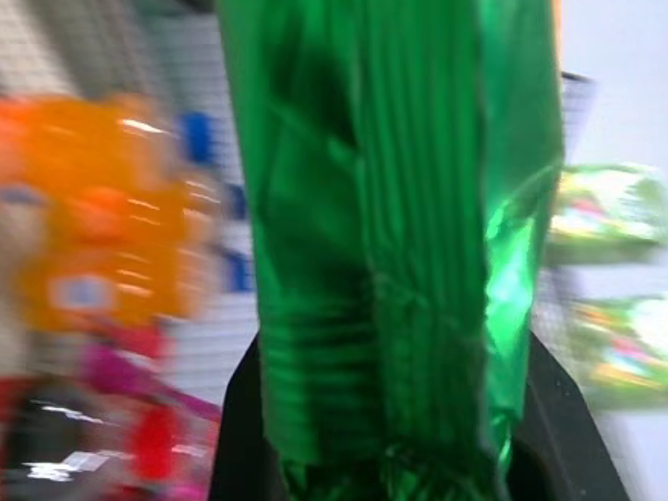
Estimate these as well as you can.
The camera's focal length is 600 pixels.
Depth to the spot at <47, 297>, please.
~0.375 metres.

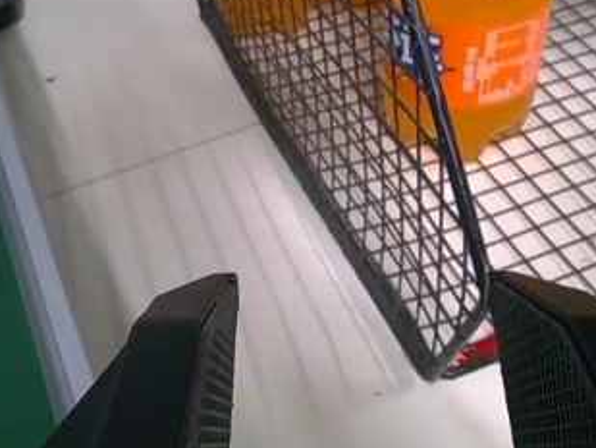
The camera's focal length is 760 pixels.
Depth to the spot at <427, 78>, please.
~0.169 metres.

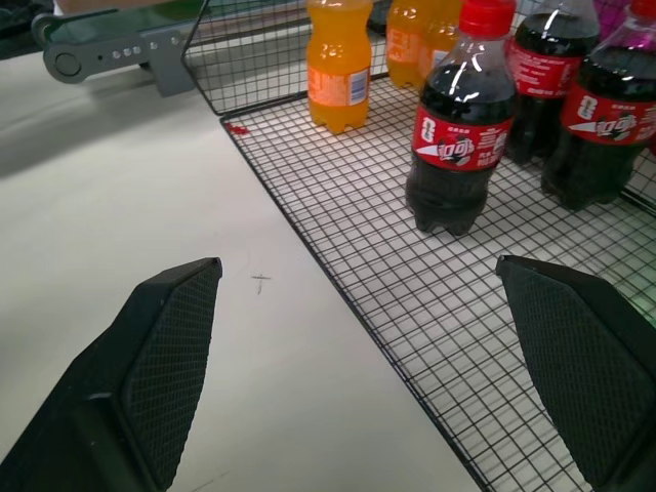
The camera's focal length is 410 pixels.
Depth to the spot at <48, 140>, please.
~0.413 metres.

